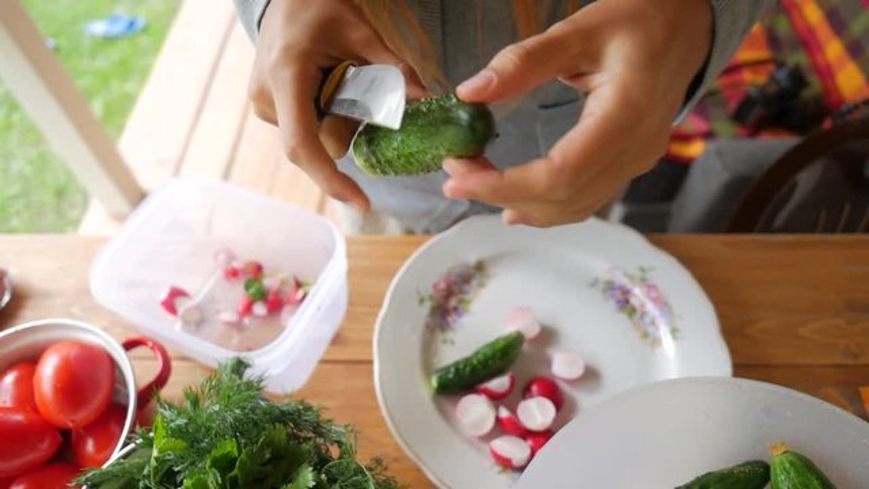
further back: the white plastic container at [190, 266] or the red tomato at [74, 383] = white plastic container
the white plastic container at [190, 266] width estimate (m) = 0.18
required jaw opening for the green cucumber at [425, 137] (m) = 0.04
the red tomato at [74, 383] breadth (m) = 0.05
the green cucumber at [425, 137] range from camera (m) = 0.51
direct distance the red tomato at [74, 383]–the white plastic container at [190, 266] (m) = 0.18
